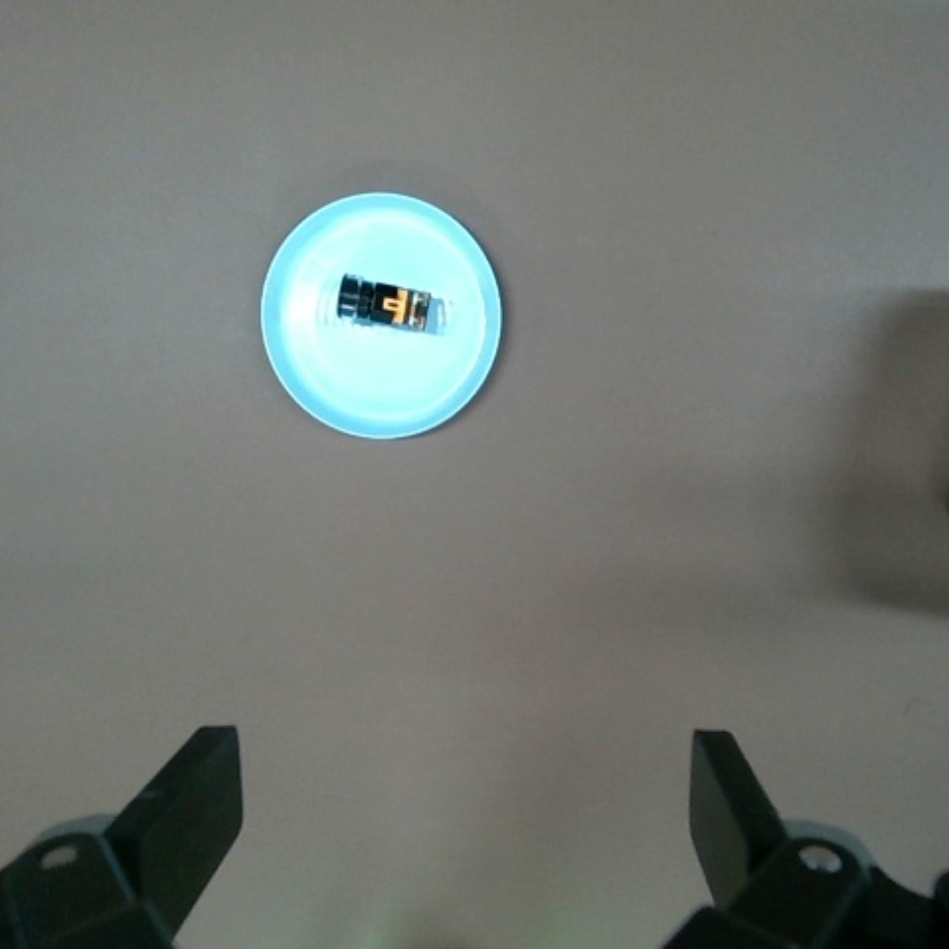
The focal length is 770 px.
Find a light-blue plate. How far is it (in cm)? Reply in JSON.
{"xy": [374, 380], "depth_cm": 60.4}
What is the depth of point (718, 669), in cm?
63.6
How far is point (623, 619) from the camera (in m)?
0.632
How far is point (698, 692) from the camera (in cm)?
63.9
